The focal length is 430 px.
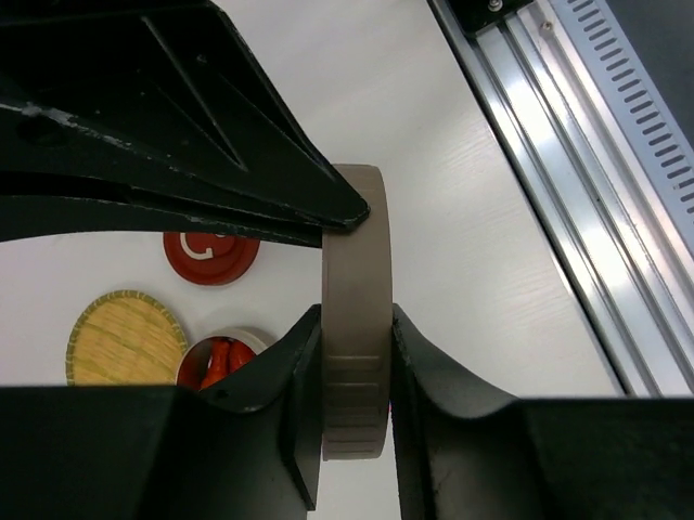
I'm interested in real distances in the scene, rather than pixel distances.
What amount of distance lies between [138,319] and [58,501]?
0.521 metres

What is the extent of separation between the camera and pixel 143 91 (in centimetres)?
11.5

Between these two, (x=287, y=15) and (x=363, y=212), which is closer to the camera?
(x=363, y=212)

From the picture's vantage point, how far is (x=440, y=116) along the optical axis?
1.375 feet

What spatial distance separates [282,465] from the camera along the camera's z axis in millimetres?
66

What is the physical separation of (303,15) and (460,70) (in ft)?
0.620

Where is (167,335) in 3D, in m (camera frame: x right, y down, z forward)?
(-0.211, 0.085, 0.480)

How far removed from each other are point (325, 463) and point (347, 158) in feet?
1.041

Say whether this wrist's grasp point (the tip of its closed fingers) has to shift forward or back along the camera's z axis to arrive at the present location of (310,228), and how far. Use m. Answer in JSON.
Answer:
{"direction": "back", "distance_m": 0.027}

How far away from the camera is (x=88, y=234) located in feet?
1.759

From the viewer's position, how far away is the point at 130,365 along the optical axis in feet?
1.644

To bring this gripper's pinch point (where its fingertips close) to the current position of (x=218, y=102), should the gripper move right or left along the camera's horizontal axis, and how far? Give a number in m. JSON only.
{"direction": "left", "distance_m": 0.040}

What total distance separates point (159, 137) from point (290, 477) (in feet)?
0.285

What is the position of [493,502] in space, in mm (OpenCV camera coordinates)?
(13, 22, 38)

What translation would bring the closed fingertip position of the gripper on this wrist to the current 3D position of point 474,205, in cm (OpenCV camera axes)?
(11.6, -7.2, 25.7)

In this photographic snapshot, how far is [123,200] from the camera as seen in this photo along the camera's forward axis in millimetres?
108

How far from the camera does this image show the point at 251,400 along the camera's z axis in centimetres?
6.8

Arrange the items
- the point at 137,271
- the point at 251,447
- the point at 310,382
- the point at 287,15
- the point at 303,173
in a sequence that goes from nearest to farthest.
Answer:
the point at 251,447
the point at 310,382
the point at 303,173
the point at 287,15
the point at 137,271

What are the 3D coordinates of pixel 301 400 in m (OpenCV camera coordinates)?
(-0.010, 0.027, 0.080)

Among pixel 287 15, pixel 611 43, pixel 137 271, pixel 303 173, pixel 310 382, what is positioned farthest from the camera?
pixel 137 271

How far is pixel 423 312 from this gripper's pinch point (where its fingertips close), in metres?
0.276

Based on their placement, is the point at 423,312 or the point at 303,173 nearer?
the point at 303,173

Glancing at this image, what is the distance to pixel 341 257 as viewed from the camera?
118 millimetres

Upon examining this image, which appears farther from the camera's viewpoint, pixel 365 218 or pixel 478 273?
pixel 478 273

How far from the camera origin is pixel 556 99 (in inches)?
15.28

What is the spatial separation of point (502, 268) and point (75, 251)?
51.9cm

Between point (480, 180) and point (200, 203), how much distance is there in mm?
342
